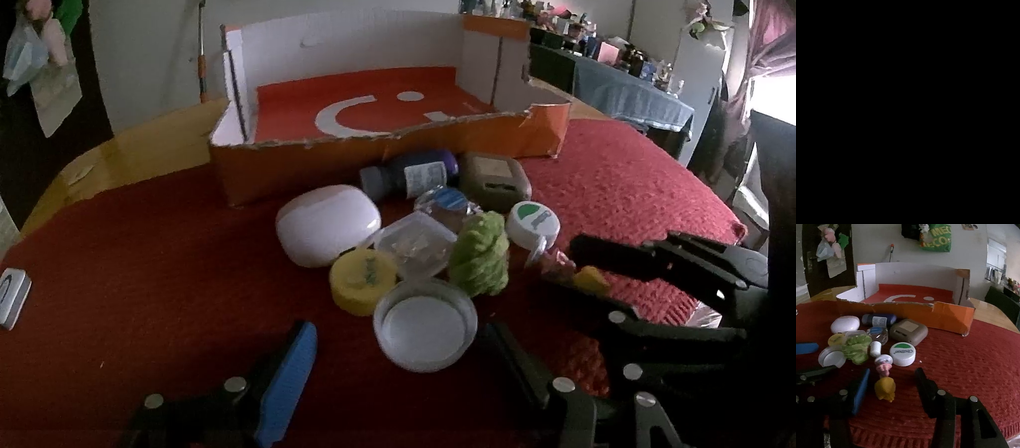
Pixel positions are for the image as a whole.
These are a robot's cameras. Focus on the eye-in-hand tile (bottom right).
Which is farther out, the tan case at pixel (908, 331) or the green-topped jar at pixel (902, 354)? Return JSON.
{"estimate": "tan case"}

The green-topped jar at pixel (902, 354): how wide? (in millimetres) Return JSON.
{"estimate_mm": 31}

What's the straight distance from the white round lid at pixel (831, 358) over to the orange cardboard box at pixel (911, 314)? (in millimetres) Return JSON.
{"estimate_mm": 136}

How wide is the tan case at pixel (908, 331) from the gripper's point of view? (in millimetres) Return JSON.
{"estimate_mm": 52}

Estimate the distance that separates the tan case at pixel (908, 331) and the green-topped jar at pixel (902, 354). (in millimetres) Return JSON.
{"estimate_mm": 39}

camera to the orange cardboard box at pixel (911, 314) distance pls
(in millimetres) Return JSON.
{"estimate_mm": 178}

